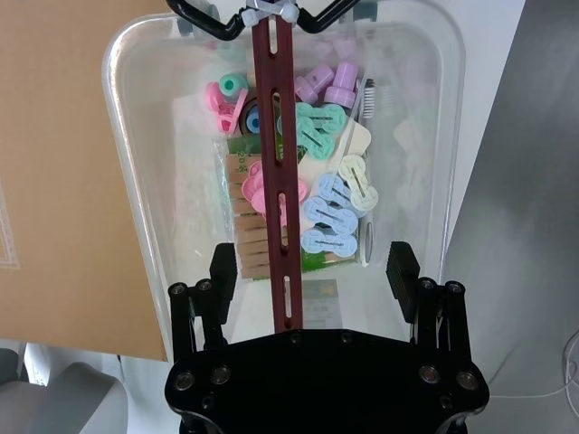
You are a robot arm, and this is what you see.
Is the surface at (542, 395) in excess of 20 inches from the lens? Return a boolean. True
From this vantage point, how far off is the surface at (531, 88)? 33.7 inches
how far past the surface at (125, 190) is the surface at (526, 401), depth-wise 28.9 inches
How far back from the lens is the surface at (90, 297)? 19.5 inches
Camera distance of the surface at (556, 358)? 43.2 inches
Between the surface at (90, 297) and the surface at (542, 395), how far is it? 54.0 inches
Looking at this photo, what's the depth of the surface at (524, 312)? 41.7 inches
